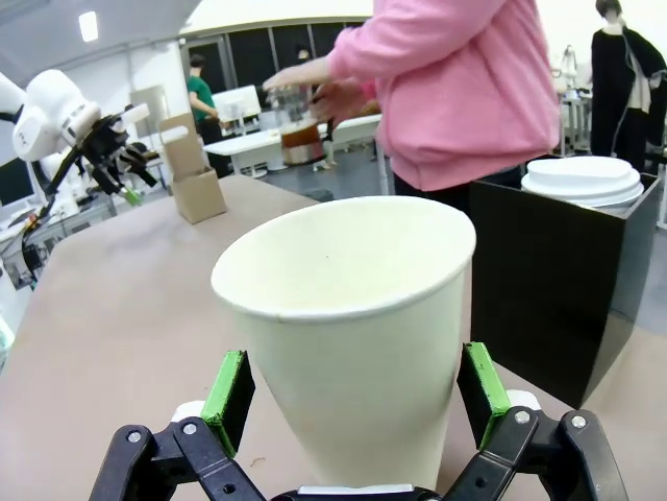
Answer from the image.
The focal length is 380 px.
Measured point to point, the surface at [476, 195] and the surface at [82, 300] are 0.58 meters apart.
From the surface at [567, 94] to the surface at [150, 142] it is 6.18 meters.
The surface at [150, 142] has a depth from the camera of 5.56 meters.
The camera sees the surface at [533, 410] at a depth of 0.09 meters.
